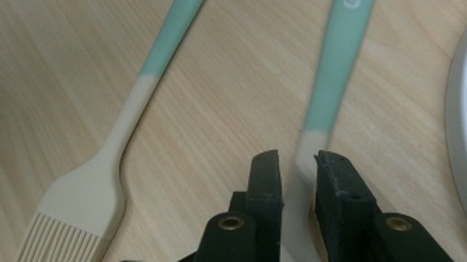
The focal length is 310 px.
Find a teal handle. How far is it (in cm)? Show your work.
Location: (337, 70)
Edge pixels: (322, 54), (353, 62)
Apparent span = √((353 - 322)² + (62 - 54)²) = 32 px
Actual span ≈ 1.4 cm
Distance = focal length × actual span / apparent span = 310 × 1.4 / 32 = 13.6 cm
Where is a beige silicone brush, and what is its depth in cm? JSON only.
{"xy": [72, 229], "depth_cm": 11.5}
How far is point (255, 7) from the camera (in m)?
0.147
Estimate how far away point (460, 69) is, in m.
0.119
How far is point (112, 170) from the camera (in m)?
0.122
